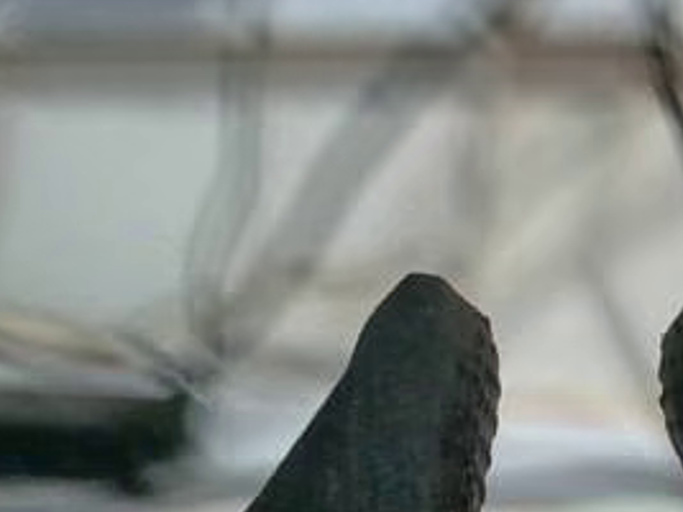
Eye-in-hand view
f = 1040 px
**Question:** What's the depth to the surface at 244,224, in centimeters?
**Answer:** Looks like 50.0 cm.

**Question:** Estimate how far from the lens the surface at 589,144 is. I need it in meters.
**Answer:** Depth: 0.426 m.

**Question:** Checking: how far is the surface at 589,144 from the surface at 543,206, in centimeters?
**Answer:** I'd say 3.5 cm.

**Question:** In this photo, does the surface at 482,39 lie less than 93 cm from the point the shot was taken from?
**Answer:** yes

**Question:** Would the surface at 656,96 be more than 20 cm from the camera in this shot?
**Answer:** yes

